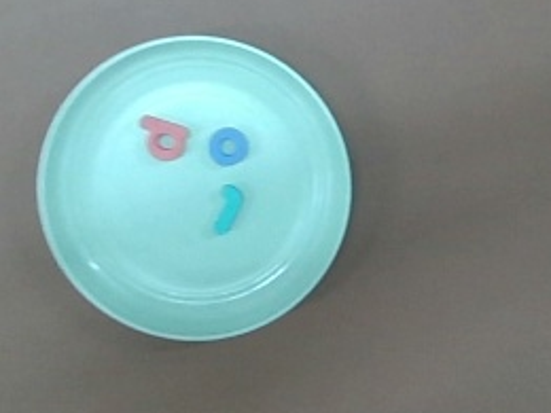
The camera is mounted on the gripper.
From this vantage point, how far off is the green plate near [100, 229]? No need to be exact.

54 centimeters

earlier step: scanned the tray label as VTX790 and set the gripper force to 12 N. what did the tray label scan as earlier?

the tray label scanned as VTX790.

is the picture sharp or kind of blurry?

it's a bit soft and blurry, without much fine detail.

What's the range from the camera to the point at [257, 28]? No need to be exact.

53 centimeters

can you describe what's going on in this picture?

a pale turquoise plate sits on a plain brownish-grey surface, seen from above. on it are three small pieces that look like letters or symbols: a pink one and a blue ring-shaped one side by side, with a curved teal one below them.

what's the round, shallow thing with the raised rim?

a plate

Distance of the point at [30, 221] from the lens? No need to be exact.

55 centimeters

